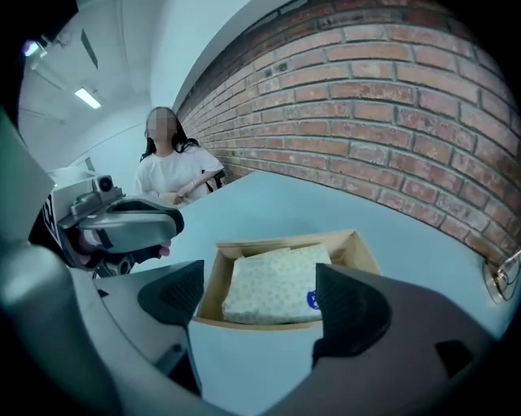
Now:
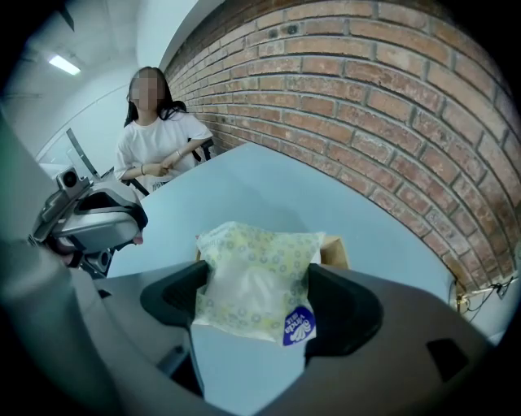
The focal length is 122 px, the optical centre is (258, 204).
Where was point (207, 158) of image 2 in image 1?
[218, 187]
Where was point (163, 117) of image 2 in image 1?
[178, 150]
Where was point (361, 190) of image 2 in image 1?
[368, 196]
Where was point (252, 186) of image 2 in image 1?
[264, 205]
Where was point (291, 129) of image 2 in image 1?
[294, 153]
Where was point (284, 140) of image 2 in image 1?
[289, 163]
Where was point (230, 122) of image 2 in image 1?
[239, 154]
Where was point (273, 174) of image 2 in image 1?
[283, 193]
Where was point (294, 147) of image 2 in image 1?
[299, 168]
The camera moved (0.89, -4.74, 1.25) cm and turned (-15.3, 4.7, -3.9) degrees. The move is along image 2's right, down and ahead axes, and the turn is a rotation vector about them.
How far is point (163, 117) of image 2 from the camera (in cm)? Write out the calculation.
In image 1: (178, 150)
Lens distortion: too large to triangulate
Depth ≈ 48.1 cm
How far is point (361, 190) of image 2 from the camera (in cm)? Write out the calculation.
In image 1: (368, 196)
Lens distortion: too large to triangulate
Depth ≈ 33.0 cm
